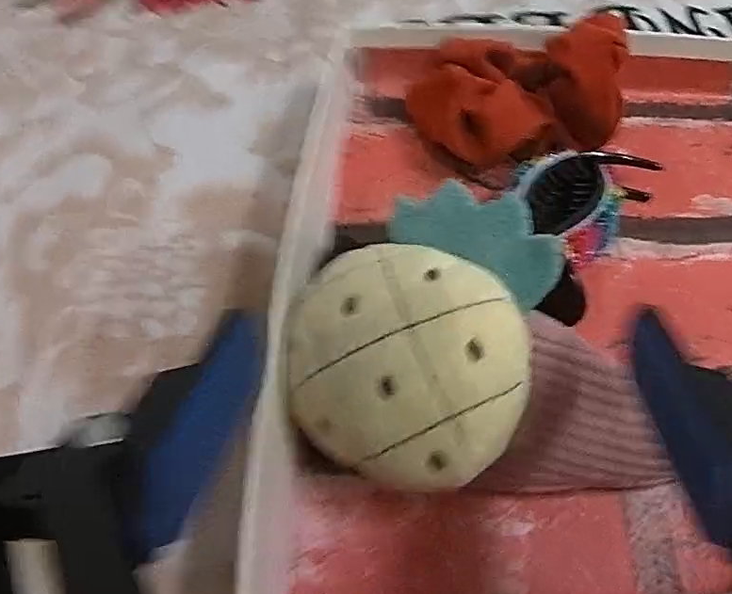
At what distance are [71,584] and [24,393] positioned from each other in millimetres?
140

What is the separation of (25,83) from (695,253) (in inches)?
14.93

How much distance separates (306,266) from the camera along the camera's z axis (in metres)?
0.171

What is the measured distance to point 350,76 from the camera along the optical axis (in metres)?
0.250

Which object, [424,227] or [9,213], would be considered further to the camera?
[9,213]

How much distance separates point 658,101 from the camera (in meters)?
0.247

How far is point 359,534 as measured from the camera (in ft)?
0.462

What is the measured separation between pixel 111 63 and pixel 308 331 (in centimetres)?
26.5

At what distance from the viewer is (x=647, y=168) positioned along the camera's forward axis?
0.704 feet

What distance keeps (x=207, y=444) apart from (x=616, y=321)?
0.435 feet

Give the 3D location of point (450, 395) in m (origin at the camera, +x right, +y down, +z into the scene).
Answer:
(0.017, 0.021, 0.122)

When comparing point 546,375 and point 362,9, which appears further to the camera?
point 362,9

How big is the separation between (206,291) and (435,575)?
0.385 ft

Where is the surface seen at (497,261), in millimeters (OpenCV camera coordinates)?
(32, -8, 139)

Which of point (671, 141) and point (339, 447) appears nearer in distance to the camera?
point (339, 447)

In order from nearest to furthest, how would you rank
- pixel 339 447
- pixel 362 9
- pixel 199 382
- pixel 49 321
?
pixel 199 382 → pixel 339 447 → pixel 49 321 → pixel 362 9

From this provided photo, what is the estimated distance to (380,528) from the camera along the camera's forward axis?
0.463ft

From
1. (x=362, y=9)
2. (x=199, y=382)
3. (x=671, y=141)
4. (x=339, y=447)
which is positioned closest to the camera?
(x=199, y=382)

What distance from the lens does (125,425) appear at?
8.4cm

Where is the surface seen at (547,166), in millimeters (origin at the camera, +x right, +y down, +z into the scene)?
(63, -44, 191)

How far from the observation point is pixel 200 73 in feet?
0.956

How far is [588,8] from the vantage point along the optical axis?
1.032 feet

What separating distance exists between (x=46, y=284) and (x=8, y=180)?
3.45 inches
